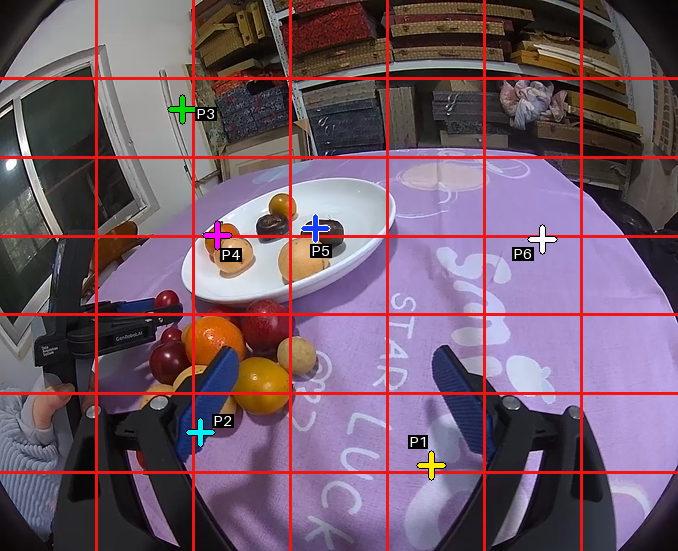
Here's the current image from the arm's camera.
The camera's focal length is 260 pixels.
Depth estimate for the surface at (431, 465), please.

approx. 10.8 centimeters

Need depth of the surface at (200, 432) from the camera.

approx. 6.9 centimeters

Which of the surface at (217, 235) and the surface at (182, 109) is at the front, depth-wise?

the surface at (217, 235)

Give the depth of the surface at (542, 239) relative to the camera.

approx. 22.1 centimeters

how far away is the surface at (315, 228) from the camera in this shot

approx. 24.6 centimeters

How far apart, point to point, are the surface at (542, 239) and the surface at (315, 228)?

approx. 25.3 centimeters

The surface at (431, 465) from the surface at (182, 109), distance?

approx. 183.2 centimeters

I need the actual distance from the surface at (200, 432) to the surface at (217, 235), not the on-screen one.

approx. 26.7 centimeters

